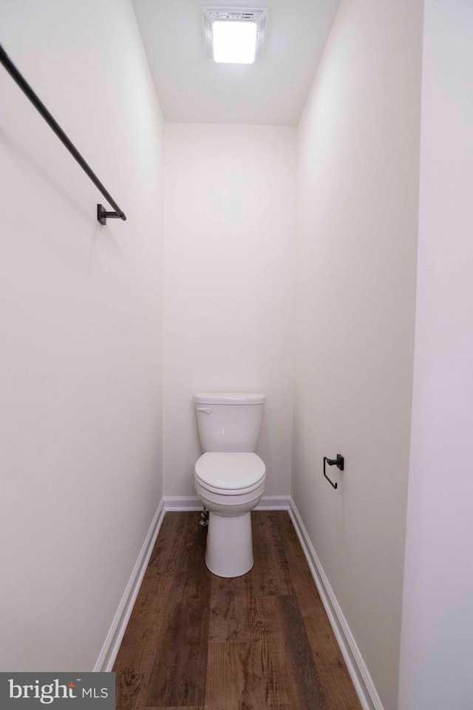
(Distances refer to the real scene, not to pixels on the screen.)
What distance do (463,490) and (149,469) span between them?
4.55ft

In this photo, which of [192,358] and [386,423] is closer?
[386,423]

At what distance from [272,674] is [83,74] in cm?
193

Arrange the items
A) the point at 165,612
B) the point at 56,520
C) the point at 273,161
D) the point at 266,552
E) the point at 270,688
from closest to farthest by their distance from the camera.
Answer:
the point at 56,520 → the point at 270,688 → the point at 165,612 → the point at 266,552 → the point at 273,161

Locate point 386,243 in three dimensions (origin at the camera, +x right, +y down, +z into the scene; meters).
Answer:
(0.42, -0.31, 0.84)

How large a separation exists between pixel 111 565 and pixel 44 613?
41 centimetres

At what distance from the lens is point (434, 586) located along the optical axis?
75 cm

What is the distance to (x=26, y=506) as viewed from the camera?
0.60 m

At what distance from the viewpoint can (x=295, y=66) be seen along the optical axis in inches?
58.4

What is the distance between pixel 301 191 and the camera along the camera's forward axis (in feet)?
5.82

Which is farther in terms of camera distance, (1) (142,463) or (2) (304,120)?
(2) (304,120)

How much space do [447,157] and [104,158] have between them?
38.8 inches

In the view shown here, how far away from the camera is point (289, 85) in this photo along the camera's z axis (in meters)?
1.59

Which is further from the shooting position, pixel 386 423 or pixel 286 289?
pixel 286 289

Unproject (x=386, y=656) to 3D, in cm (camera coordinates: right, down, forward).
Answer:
(41, 82, 81)

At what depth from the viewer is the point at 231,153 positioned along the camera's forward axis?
188 centimetres

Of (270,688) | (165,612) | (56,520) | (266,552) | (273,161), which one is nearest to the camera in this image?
(56,520)

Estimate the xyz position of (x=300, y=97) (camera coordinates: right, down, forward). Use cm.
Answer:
(36, -144, 167)

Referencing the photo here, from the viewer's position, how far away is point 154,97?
1636mm

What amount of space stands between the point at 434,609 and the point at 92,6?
6.20 ft

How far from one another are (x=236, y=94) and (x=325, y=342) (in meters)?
1.46

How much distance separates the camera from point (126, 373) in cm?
122

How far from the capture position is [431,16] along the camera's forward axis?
0.69m
